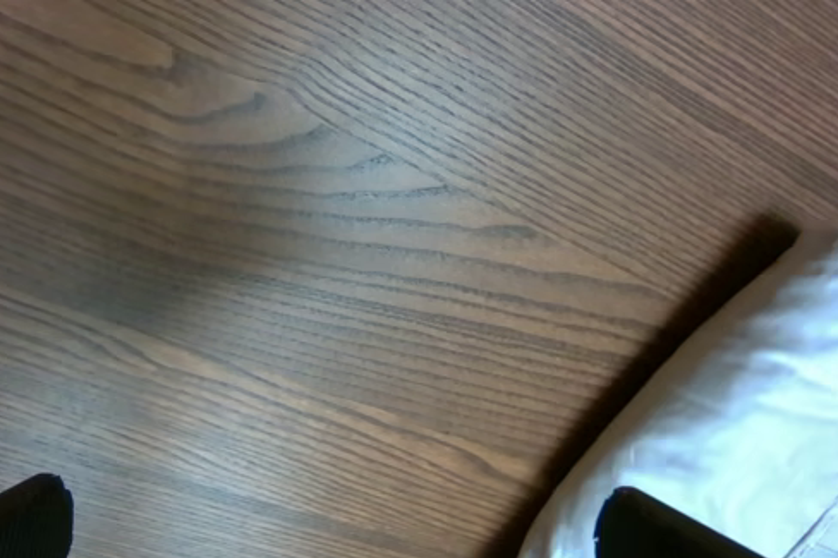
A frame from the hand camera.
- the cloth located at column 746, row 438 L/R of the gripper: Right
- the cloth along-axis offset from the fingertips: 7 inches
